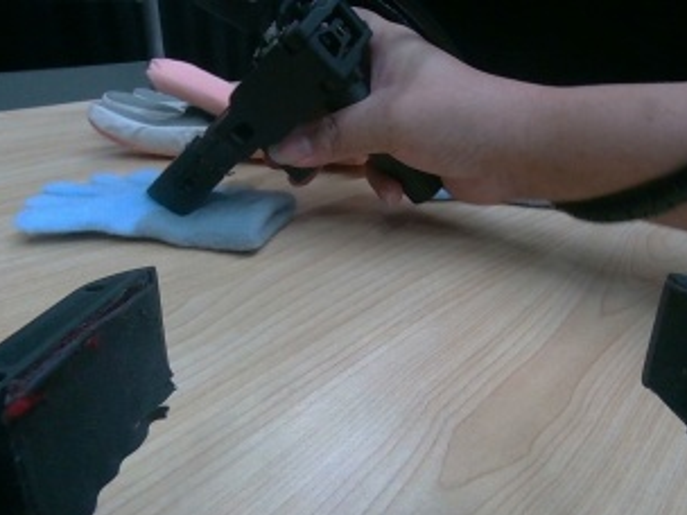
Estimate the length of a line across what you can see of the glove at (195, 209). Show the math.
Physical size ~ 13.9 cm
Opposite edges: (34, 196), (289, 218)
Size in pixels = sqrt((289 - 34)**2 + (218 - 196)**2) = 256 px
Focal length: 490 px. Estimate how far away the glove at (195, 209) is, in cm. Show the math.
Distance from the camera = focal length * physical size / size in pixels = 490 * 13.9 / 256 = 26.6 cm
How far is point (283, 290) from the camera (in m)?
0.226
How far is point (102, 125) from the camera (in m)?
0.328
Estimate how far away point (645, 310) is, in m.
0.234
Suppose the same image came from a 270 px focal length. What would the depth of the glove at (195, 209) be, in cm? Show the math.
Distance from the camera = focal length * physical size / size in pixels = 270 * 13.9 / 256 = 14.7 cm
